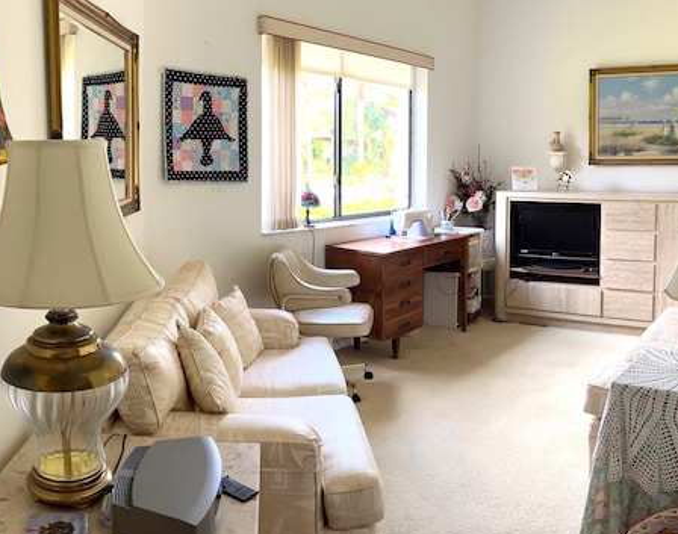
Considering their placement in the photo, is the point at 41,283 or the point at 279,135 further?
the point at 279,135

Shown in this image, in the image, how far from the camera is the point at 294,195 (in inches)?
205

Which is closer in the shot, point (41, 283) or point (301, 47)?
point (41, 283)

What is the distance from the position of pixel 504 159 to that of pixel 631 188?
1.12 metres

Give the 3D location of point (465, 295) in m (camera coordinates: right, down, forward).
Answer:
(0.98, 0.23, 6.32)

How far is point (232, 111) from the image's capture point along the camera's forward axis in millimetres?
4506

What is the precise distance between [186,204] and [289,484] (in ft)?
7.25

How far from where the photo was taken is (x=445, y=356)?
5613mm

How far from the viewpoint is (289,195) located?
5162 mm

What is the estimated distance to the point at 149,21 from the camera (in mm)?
3909

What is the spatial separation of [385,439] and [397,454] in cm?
20

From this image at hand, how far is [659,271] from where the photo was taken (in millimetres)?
6149

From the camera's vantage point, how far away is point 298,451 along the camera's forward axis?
236 centimetres

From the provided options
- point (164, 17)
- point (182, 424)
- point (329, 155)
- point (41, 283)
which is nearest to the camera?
point (41, 283)

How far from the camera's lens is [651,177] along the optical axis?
6659 millimetres

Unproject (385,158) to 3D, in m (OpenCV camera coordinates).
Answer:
(0.37, -0.87, 6.48)

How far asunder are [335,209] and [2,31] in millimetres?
3859

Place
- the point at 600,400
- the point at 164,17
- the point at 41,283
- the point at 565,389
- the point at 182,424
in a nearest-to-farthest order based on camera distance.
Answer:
the point at 41,283
the point at 182,424
the point at 600,400
the point at 164,17
the point at 565,389

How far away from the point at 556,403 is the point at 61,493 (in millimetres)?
3425

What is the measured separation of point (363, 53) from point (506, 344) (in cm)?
234

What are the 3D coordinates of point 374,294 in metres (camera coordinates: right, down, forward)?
(0.23, 0.18, 5.21)

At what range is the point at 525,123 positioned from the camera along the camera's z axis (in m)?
7.16

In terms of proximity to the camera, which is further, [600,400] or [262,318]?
[262,318]
